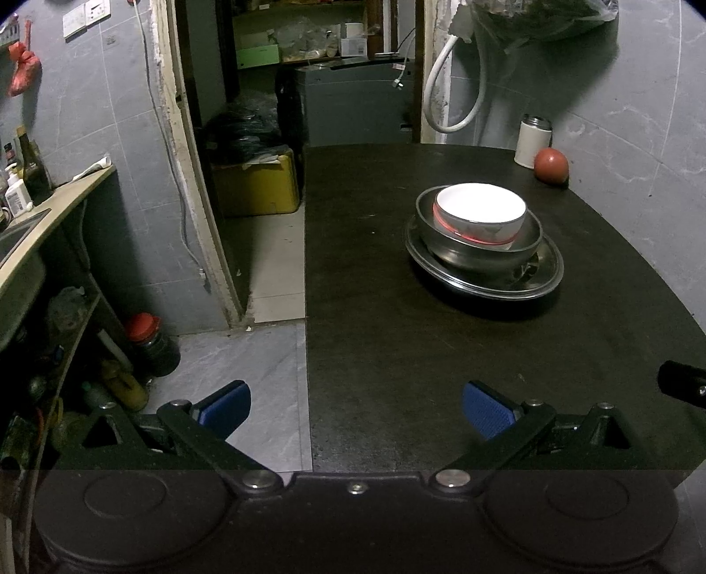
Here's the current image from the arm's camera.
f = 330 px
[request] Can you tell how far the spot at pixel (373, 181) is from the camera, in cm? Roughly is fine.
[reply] 48cm
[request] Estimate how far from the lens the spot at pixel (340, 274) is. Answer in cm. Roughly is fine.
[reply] 32cm
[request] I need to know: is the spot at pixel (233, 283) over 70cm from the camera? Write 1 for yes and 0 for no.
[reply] 1
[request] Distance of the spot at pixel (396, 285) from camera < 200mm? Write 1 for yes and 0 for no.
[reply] 0
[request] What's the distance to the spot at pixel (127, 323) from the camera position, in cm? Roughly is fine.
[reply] 100cm
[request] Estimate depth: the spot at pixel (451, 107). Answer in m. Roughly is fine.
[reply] 0.78m
